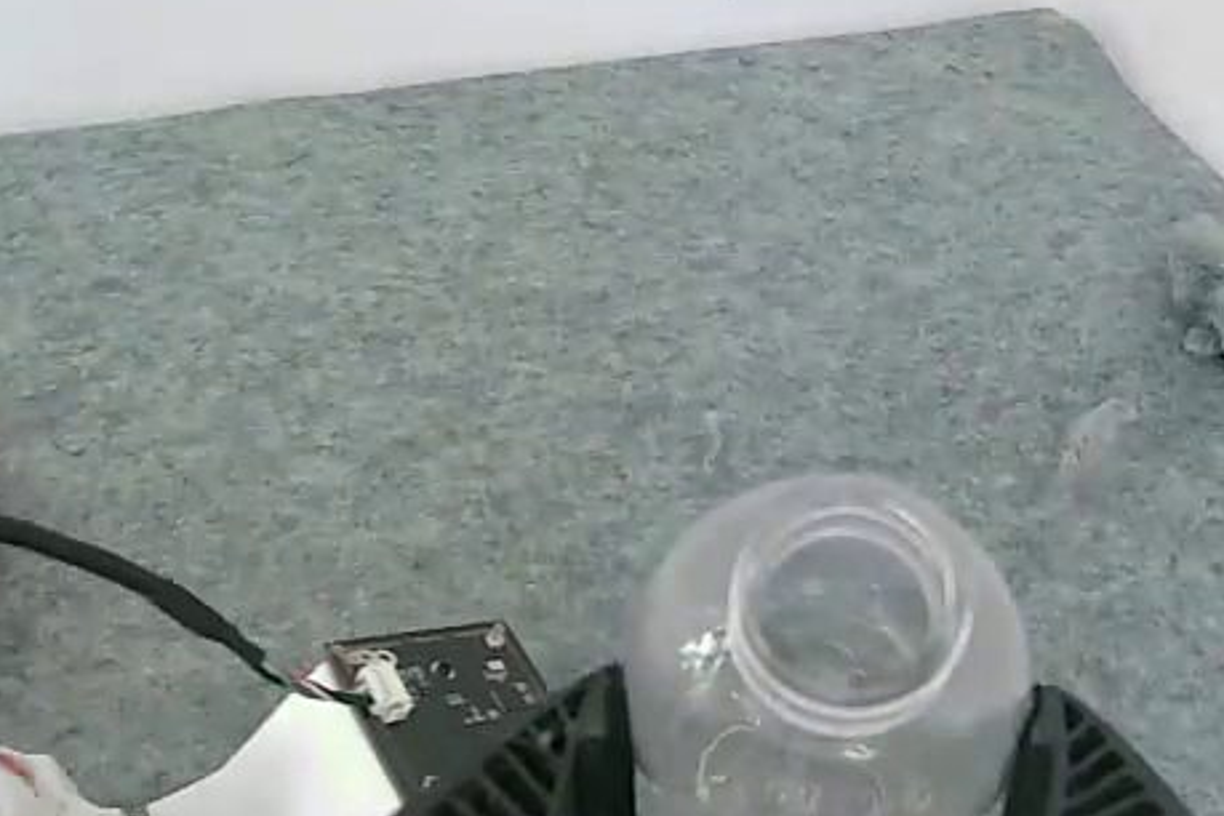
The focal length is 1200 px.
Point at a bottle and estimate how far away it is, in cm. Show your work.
Location: (828, 638)
Endpoints: (633, 712), (1027, 666)
Size in the image = sqrt((1027 - 633)^2 + (712 - 666)^2) = 397 px
Physical size: about 4.1 cm
Depth = focal length * physical size / size in the image = 1200 * 4.1 / 397 = 12.4 cm
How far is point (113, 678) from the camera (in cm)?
33.0
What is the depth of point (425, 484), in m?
0.39
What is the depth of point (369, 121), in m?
0.51
